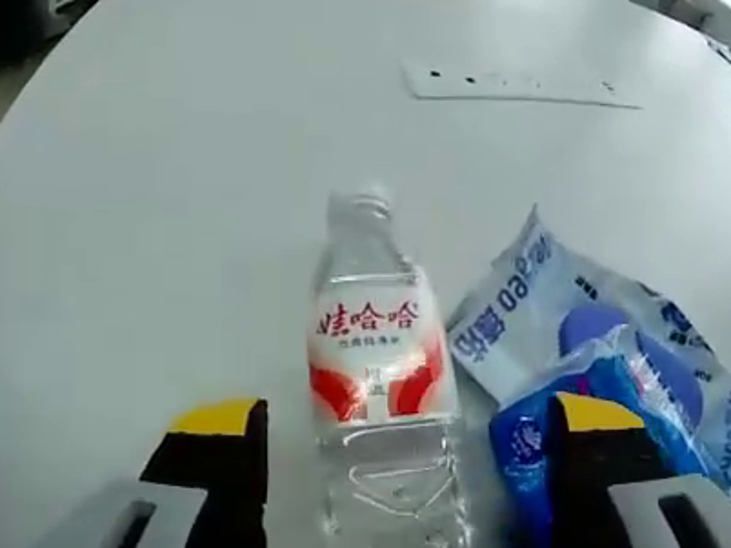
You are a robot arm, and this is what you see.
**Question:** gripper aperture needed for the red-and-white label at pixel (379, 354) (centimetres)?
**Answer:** 4.6 centimetres

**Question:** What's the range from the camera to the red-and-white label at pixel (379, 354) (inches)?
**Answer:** 4.6 inches

